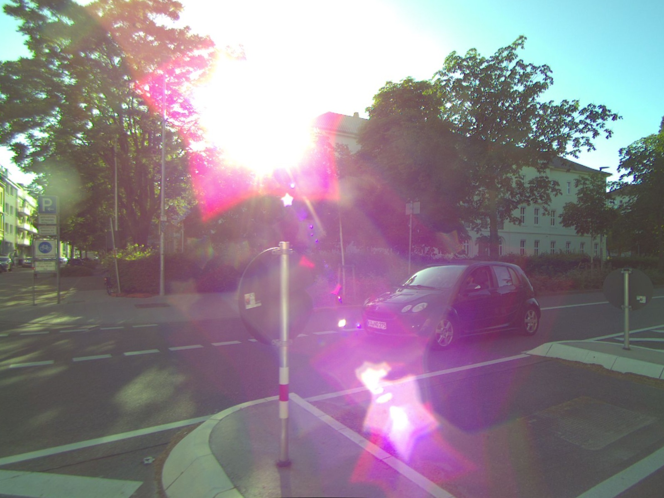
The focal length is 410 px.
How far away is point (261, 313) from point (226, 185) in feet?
43.8

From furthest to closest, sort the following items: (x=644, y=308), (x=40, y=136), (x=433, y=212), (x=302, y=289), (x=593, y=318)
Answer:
(x=433, y=212)
(x=40, y=136)
(x=644, y=308)
(x=593, y=318)
(x=302, y=289)

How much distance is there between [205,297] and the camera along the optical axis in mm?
13853

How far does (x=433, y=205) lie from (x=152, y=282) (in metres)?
16.4

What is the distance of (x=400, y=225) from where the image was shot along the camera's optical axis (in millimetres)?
24611

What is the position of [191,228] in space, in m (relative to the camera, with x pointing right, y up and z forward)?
(-9.94, 1.42, 28.60)

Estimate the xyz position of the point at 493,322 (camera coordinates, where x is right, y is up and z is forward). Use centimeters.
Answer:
(299, -131, 765)

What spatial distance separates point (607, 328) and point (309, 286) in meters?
8.18

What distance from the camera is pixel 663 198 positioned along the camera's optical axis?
26873mm

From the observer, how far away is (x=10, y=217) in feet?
219

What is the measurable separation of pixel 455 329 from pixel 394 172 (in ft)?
66.6

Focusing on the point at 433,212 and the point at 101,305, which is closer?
the point at 101,305

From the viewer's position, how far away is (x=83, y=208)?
33.0 metres

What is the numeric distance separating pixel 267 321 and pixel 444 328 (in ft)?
13.8

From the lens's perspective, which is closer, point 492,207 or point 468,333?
point 468,333

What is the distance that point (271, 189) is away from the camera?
22.2 m

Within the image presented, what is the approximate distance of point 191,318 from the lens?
974cm

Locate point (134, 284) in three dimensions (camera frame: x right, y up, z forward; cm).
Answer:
(-739, -126, 1509)

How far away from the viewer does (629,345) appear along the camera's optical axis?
5.99m

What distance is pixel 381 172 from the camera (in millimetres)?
27026

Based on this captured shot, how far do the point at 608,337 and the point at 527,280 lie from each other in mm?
1662

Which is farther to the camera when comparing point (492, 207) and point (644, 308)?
point (492, 207)

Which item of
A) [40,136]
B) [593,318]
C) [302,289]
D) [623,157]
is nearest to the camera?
[302,289]
